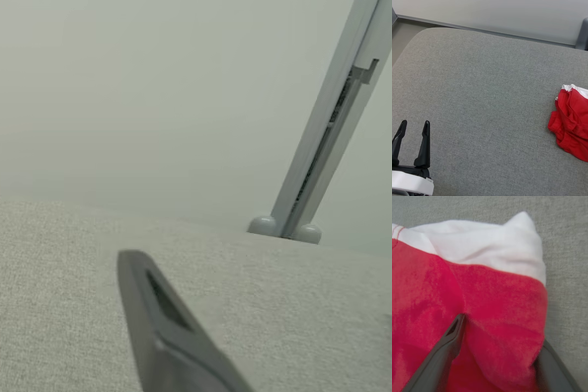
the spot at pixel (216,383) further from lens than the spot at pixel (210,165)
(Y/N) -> N
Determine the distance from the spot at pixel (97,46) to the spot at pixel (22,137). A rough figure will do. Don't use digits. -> seven inches
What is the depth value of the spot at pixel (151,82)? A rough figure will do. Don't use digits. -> thirty inches
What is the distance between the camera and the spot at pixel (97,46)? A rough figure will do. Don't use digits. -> twenty-nine inches
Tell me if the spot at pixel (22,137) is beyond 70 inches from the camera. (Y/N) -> N
